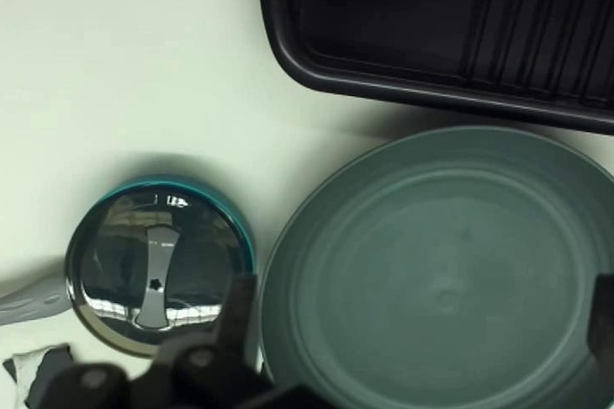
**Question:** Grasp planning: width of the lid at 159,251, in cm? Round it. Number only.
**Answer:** 12

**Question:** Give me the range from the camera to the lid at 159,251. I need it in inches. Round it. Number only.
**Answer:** 15

